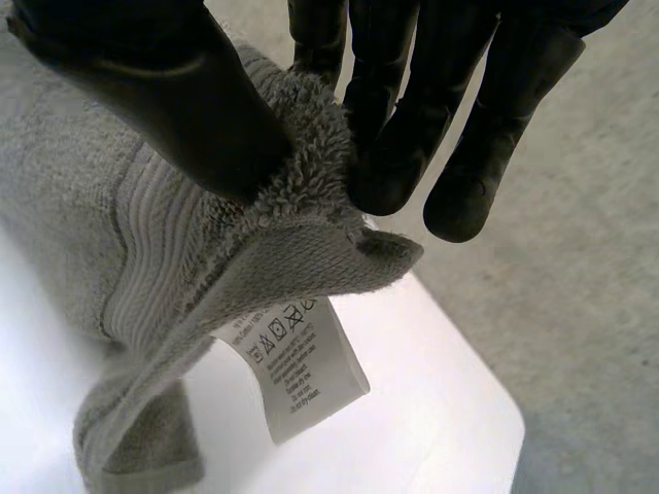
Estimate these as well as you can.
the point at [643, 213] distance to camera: 0.563 metres.
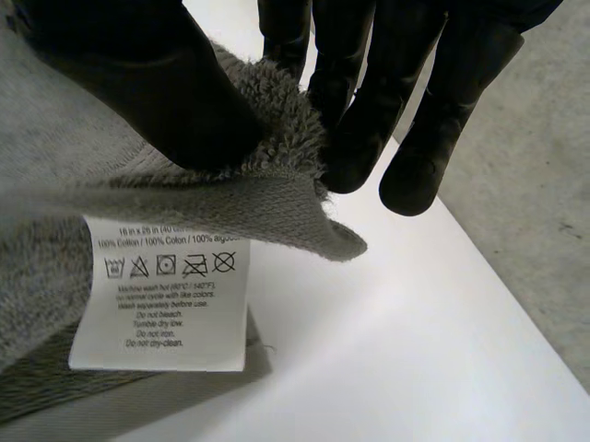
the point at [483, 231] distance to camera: 0.526 metres.
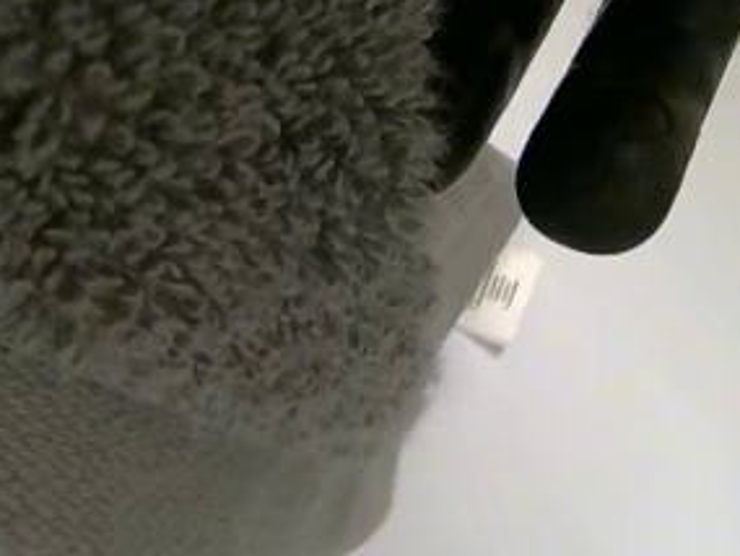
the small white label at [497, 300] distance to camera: 0.368 metres.
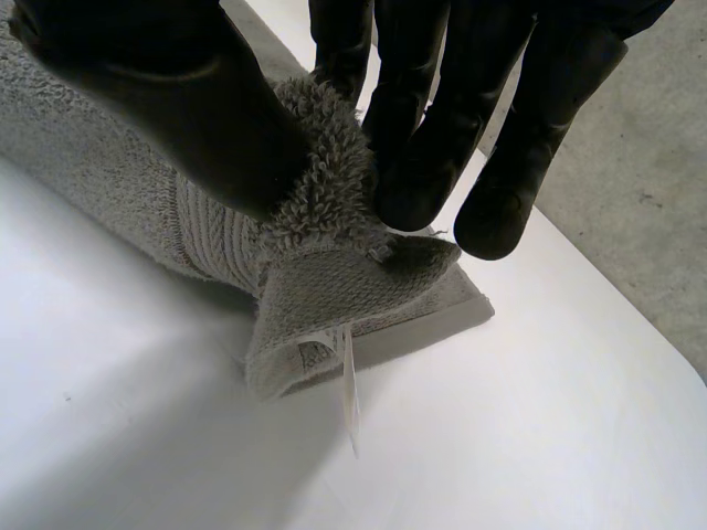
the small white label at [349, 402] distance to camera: 0.231 metres.
